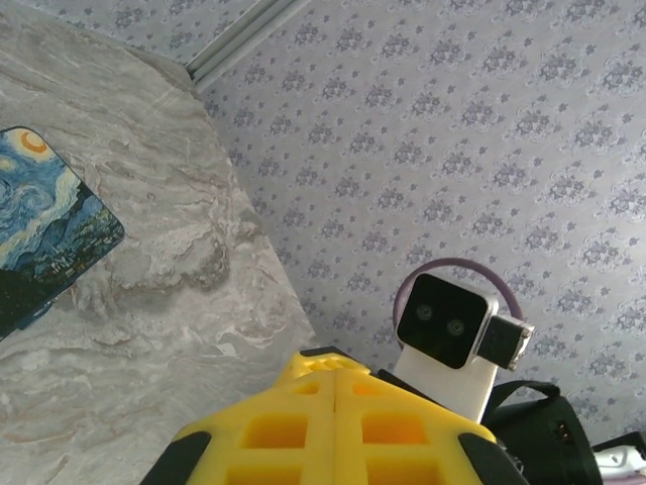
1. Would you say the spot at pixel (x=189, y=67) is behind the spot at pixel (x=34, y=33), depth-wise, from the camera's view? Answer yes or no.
Yes.
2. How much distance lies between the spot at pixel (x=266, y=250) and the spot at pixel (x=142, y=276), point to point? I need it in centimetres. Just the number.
28
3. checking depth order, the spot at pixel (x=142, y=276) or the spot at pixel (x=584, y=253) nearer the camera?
spot at pixel (x=142, y=276)
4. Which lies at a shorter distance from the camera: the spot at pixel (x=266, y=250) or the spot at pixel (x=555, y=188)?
spot at pixel (x=555, y=188)
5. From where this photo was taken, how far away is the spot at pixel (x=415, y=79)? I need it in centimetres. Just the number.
68
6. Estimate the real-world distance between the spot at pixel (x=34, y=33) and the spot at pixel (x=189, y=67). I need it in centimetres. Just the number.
33
